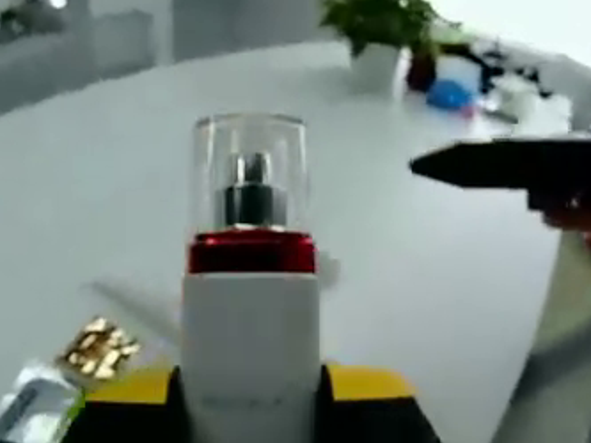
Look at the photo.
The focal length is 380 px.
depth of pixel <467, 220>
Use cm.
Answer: 50.4
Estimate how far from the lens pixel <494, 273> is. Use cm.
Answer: 41.7
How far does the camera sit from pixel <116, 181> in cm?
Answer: 52.1
